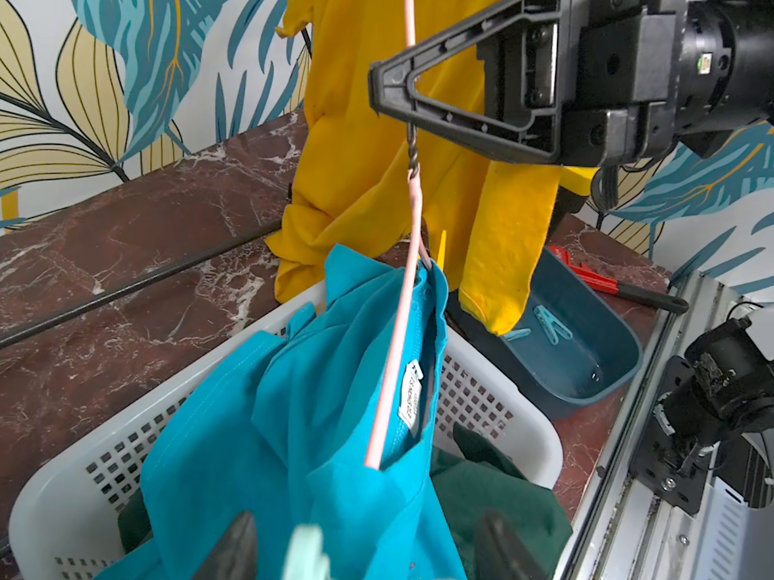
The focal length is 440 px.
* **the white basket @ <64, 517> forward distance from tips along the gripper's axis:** 14.1 centimetres
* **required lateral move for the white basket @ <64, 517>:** left
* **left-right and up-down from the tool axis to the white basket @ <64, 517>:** 21.0 centimetres to the left / 18.8 centimetres down
